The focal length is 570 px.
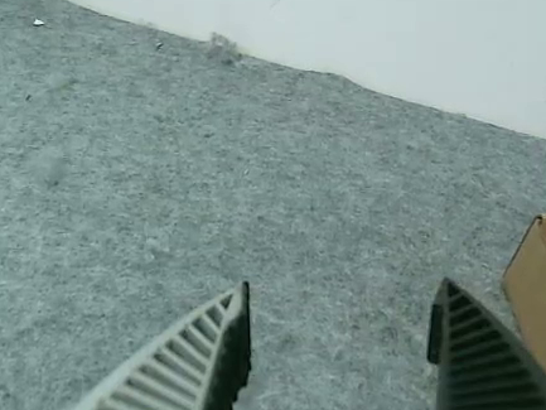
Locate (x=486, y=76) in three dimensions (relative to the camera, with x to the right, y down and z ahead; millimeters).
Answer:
(213, -129, 556)

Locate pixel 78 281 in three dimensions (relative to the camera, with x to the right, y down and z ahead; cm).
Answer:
(-11.6, 4.6, 35.1)

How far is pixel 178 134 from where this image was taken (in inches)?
18.67

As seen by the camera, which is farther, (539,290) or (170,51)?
(170,51)

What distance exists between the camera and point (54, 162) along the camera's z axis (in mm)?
430

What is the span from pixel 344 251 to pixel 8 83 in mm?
305

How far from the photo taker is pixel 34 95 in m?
0.471

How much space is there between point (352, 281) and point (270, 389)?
0.097 metres

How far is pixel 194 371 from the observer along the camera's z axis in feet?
0.321

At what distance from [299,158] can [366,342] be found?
0.592ft

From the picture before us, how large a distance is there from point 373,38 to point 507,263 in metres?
0.281

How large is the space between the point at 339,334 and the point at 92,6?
1.630ft

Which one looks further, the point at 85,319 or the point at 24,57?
the point at 24,57

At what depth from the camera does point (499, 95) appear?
1.844 feet

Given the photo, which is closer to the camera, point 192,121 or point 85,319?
point 85,319

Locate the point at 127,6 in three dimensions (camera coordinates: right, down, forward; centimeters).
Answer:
(-16.0, -22.0, 64.8)

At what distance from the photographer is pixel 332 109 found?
53.2 centimetres

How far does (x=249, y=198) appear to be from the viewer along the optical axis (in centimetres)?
42.4

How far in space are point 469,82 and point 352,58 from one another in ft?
0.405

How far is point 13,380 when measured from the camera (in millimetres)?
293

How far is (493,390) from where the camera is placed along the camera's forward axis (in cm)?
9.7
